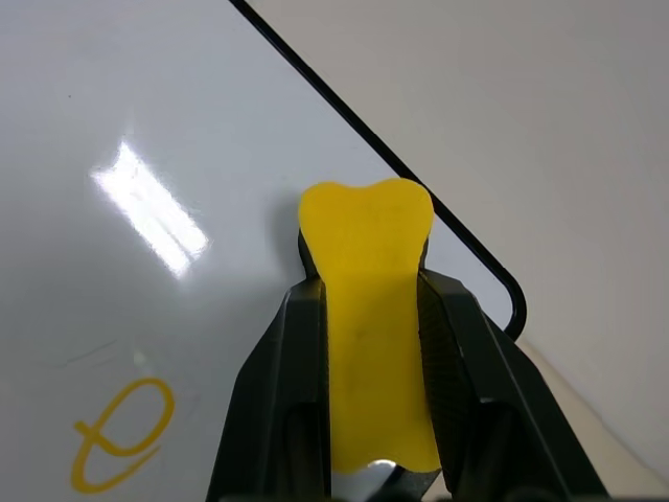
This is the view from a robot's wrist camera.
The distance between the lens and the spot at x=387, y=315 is 9.4 centimeters.
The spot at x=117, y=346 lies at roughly 9.6 centimeters from the camera.
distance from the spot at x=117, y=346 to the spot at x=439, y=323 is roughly 7.3 centimeters
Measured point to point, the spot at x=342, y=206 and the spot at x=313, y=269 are 1.7 centimeters apart.
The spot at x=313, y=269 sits 10.0 centimeters from the camera.
